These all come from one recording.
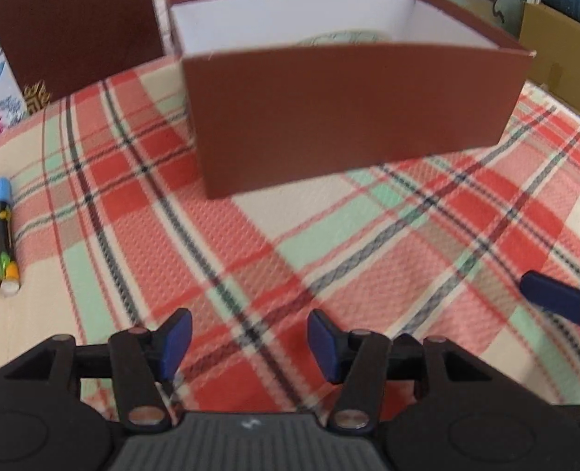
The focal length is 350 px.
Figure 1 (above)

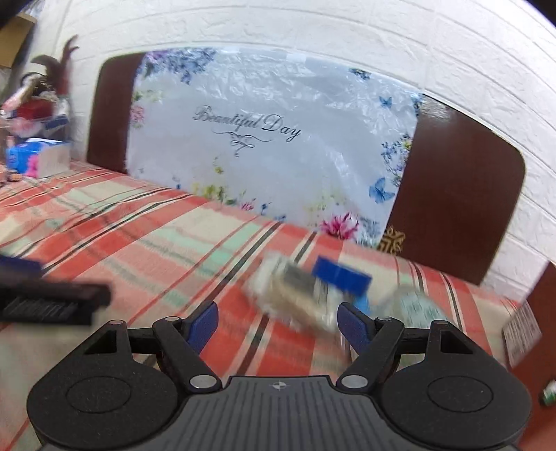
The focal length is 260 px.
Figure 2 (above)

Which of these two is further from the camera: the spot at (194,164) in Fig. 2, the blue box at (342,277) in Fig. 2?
spot at (194,164) in Fig. 2

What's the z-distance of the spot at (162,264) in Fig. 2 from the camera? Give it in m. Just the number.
0.204

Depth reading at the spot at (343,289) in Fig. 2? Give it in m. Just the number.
0.207

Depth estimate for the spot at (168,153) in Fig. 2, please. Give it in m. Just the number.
0.367

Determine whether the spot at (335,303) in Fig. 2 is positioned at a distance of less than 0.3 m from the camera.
Yes

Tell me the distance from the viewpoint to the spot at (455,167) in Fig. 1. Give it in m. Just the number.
0.240

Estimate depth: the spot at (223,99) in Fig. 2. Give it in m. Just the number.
0.320

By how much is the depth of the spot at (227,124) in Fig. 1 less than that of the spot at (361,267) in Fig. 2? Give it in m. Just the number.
0.108

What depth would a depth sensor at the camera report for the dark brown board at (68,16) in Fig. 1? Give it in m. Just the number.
0.271

